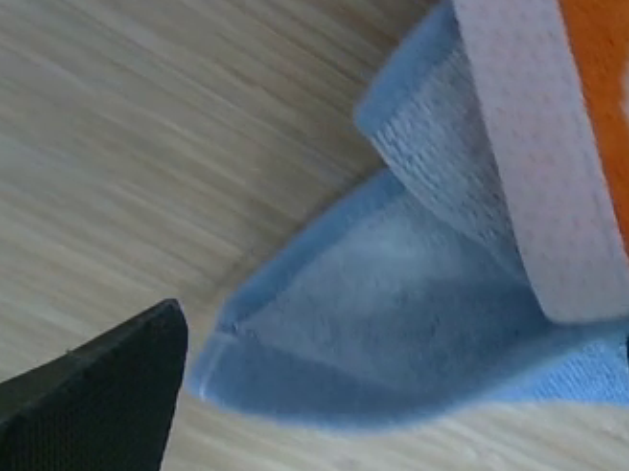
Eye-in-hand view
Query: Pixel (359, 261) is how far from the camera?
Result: 16.4 cm
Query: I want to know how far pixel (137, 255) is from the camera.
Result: 17.7 cm
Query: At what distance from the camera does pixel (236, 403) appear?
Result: 16.5 cm
